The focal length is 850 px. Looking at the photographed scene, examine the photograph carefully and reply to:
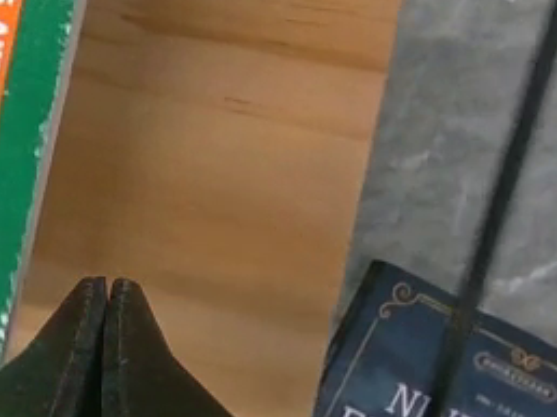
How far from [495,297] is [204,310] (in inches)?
9.08

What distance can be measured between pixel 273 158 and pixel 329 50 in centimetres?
2.9

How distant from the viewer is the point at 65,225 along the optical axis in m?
0.194

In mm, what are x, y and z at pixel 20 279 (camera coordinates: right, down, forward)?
(-40, 11, 129)

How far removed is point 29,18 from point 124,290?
45 mm

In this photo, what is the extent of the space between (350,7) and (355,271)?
0.642 ft

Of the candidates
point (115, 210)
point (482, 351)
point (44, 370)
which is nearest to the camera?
point (44, 370)

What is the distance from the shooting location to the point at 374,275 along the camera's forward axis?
0.378 metres

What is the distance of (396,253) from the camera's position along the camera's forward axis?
0.390m

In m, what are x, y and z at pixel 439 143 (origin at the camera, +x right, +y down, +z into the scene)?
(0.070, -0.029, 0.393)

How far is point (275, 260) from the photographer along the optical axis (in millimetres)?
206

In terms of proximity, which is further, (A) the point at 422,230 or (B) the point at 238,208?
(A) the point at 422,230

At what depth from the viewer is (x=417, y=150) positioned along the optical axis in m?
0.390

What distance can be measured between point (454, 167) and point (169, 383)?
1.029ft

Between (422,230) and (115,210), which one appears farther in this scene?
(422,230)

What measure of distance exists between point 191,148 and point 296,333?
51 mm

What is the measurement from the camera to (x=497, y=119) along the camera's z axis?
39.9cm

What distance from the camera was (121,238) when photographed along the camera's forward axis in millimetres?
197

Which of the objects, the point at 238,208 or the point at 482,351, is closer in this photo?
the point at 238,208

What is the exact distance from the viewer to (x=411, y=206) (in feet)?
1.282

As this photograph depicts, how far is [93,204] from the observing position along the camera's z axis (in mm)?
195

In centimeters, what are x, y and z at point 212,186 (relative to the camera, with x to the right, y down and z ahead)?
(-1.6, -0.5, 20.1)

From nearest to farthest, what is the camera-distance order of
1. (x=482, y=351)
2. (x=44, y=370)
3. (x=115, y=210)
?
1. (x=44, y=370)
2. (x=115, y=210)
3. (x=482, y=351)
